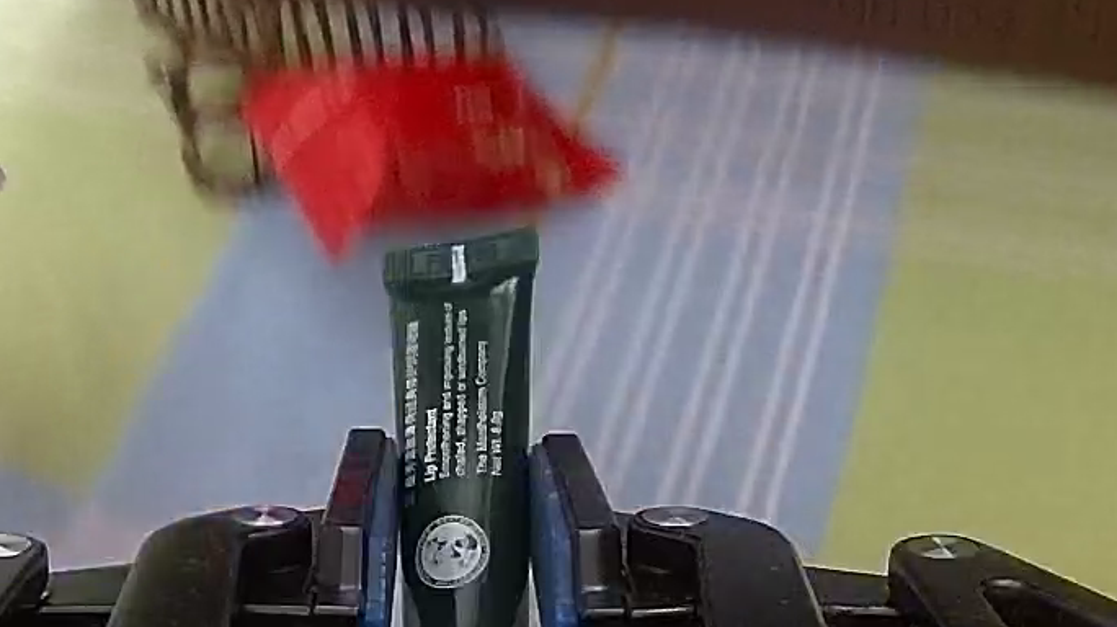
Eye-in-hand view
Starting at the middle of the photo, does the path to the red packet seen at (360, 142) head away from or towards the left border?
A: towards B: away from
A
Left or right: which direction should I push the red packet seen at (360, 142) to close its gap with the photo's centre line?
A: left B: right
B
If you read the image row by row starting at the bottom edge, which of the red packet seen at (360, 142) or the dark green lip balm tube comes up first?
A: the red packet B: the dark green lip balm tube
B
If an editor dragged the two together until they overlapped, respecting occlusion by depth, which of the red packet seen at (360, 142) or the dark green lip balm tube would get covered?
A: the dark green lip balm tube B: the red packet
B
